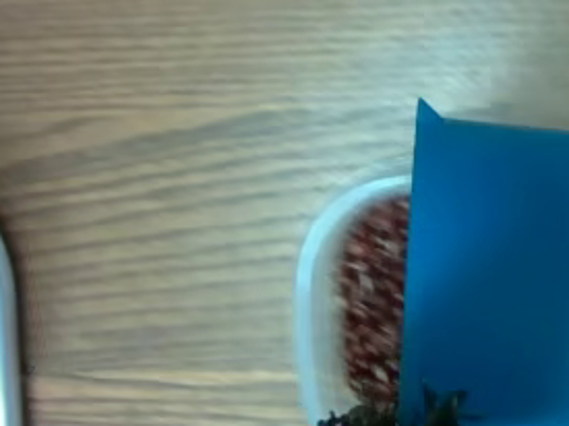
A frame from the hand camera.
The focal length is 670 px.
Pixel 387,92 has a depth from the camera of 29.2 centimetres.
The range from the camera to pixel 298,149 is 30.5 centimetres.
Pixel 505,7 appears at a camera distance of 27.6 centimetres.
